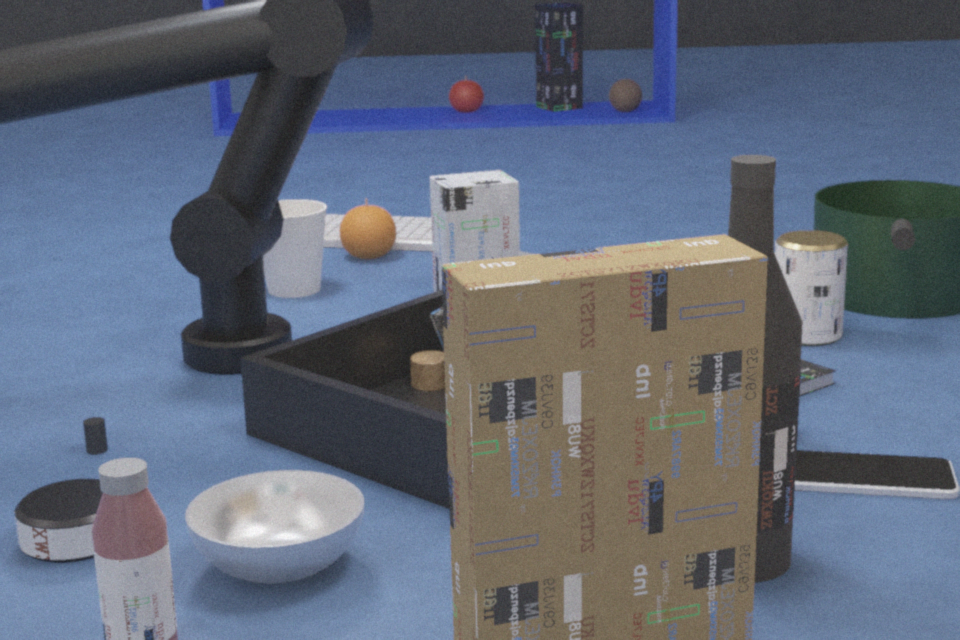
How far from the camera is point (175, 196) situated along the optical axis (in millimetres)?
2262

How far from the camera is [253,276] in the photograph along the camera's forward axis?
146.5 cm

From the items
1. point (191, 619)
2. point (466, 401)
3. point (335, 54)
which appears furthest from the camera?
point (335, 54)

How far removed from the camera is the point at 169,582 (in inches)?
36.70

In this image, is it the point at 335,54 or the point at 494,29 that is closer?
the point at 335,54

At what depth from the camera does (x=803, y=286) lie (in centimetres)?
148.3

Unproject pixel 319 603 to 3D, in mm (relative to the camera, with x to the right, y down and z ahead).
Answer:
(-114, 201, 1007)

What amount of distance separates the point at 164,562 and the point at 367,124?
6.338 feet

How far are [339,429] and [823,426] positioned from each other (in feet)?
1.444

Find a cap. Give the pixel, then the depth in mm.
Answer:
[95,435], 1266 mm

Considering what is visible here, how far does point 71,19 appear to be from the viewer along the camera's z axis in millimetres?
3766

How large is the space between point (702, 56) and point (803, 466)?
263.6cm

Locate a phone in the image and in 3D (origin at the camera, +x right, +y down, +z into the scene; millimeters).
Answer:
[875,474], at (326, 128, 1173)

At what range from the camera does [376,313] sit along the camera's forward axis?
1.403 meters

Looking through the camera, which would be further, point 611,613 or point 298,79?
point 298,79

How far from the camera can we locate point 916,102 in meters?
2.939

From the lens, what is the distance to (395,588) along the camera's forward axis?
1025 mm

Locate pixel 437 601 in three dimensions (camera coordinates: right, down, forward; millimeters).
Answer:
(-30, 199, 1006)

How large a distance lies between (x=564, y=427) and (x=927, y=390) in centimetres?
66.1
